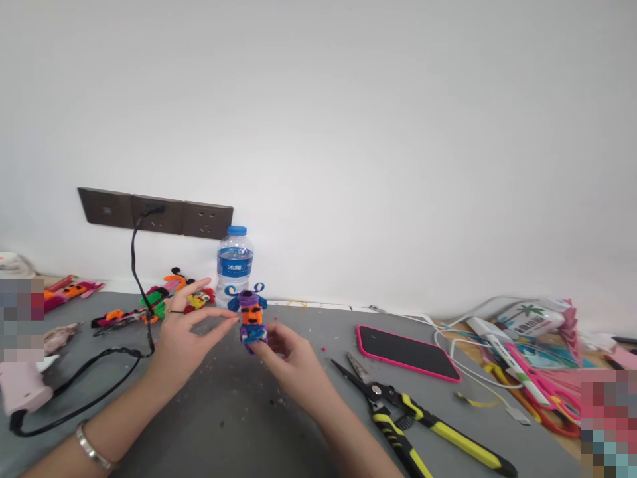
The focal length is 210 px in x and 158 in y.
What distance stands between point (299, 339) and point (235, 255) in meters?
0.182

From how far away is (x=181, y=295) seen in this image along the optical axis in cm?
23.3

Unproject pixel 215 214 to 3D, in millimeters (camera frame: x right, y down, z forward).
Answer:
(-169, -54, 310)

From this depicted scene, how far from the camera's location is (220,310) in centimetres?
24.1

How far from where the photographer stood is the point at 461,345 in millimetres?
505

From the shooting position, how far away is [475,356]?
49.8 centimetres

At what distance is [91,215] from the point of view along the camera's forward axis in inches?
10.02

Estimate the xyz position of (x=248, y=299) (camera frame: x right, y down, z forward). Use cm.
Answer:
(-9.3, 10.9, 26.2)

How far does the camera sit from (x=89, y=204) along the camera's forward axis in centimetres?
24.5

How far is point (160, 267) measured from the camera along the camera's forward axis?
356 mm

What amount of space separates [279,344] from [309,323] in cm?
12.8

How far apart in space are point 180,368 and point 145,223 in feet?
0.947

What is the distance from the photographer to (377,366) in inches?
14.93

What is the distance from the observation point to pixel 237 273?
0.335 metres

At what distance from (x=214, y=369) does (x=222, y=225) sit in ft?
0.944

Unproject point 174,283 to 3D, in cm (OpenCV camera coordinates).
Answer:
(-28.7, 12.1, 35.5)
